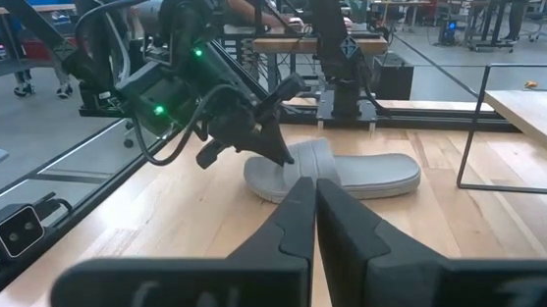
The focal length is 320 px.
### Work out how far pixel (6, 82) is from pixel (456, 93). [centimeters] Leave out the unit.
582.3

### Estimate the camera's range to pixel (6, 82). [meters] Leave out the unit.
4.529

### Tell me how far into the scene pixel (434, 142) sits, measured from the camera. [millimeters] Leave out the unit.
590

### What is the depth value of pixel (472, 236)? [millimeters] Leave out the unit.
367

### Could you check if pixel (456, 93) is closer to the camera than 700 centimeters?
Yep.

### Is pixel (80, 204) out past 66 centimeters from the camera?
Nope.

